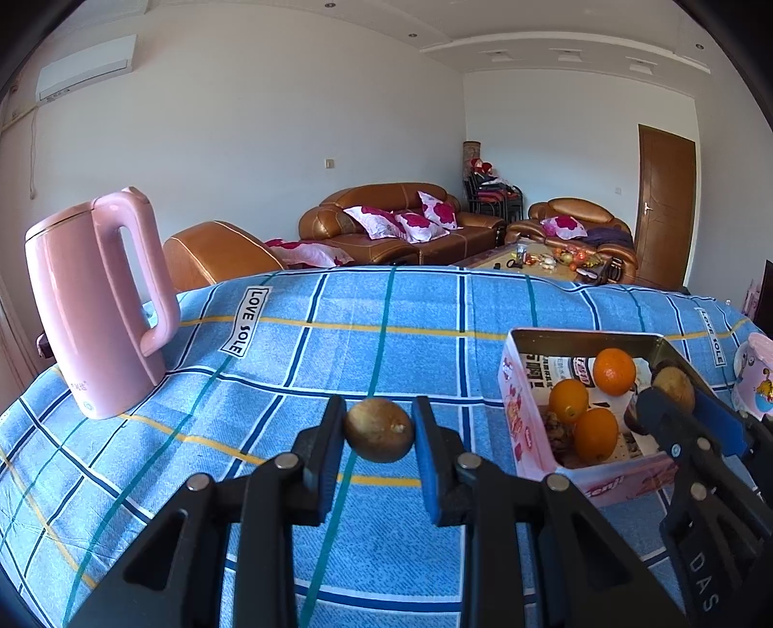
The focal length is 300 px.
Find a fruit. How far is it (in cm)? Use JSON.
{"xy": [379, 430], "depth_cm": 10.0}
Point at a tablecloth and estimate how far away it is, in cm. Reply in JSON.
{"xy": [338, 348], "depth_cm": 28.6}
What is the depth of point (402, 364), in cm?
27.0
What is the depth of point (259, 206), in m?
2.06
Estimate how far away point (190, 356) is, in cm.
29.6
